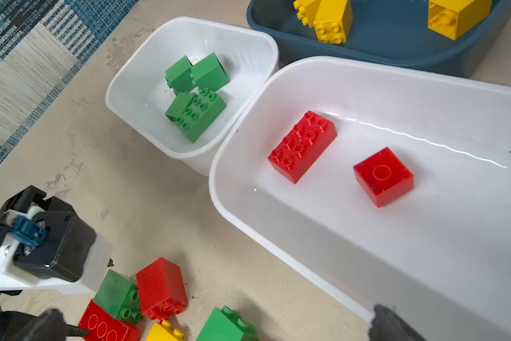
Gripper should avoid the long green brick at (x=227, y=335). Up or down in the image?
up

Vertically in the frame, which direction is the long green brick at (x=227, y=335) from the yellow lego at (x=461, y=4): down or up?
down

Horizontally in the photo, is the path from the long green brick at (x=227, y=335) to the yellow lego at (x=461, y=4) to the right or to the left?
right

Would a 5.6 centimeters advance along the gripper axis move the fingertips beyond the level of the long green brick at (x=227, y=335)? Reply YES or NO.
NO

